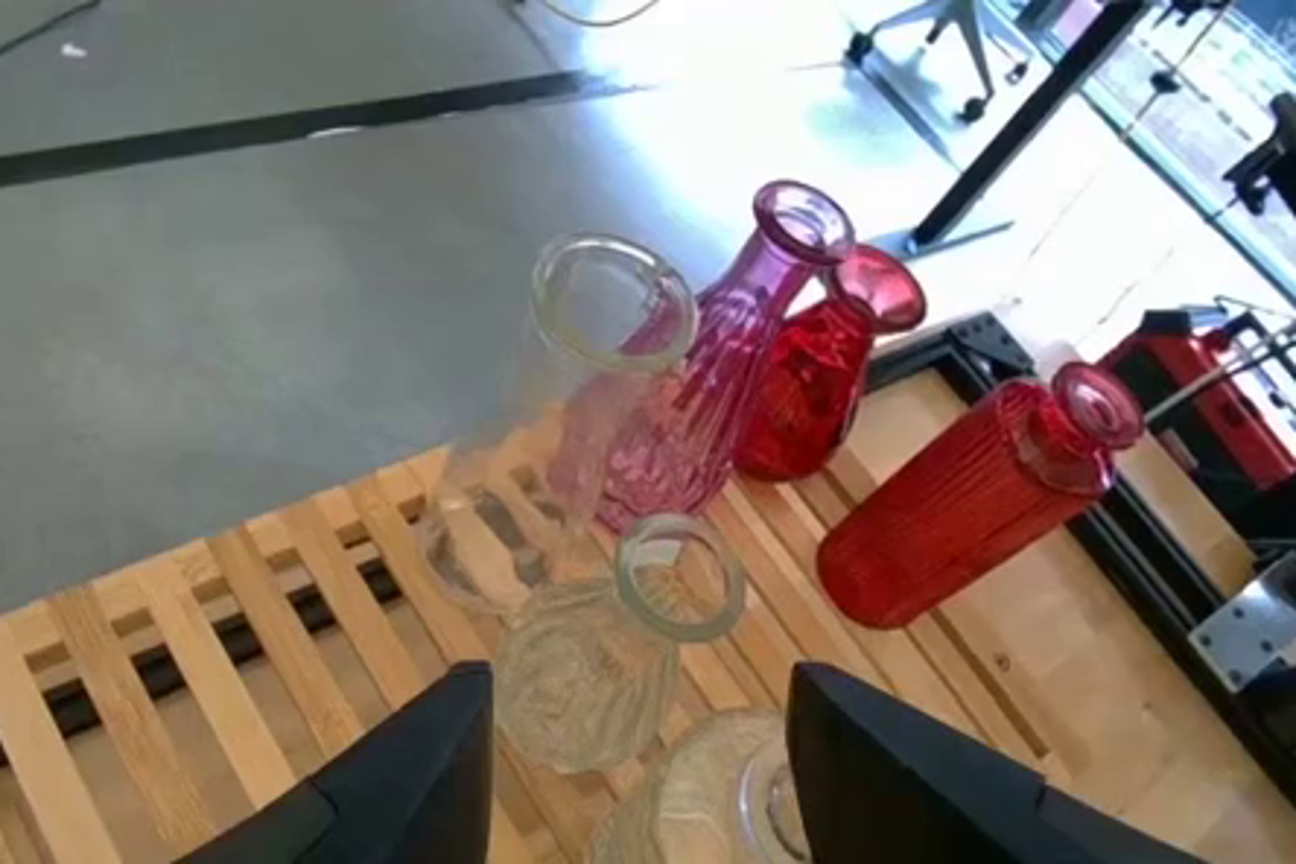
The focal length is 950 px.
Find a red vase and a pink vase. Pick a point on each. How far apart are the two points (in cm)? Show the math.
Red vase: at (1014, 471), depth ≈ 33.9 cm
Pink vase: at (681, 433), depth ≈ 35.4 cm
Difference across the image ≈ 11.9 cm
Depth difference = 35.4 − 33.9 = 1.5 cm
Distance = √(difference across the image² + depth difference²) = √(11.9² + 1.5²) = 12.0 cm
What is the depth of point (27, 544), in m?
1.35
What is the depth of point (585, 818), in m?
0.34
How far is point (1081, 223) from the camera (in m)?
2.65
